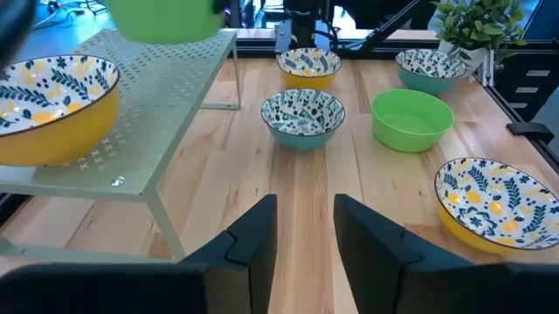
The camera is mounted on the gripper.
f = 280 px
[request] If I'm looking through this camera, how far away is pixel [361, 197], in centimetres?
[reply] 36.8 centimetres, roughly.
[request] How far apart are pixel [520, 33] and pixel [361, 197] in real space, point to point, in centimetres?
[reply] Best guess: 43.6 centimetres.
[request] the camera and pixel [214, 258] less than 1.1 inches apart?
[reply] no
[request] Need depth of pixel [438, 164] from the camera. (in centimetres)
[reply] I'd say 40.8 centimetres.
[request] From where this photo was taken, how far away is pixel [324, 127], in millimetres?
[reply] Approximately 446 millimetres.
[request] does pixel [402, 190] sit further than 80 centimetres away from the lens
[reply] no
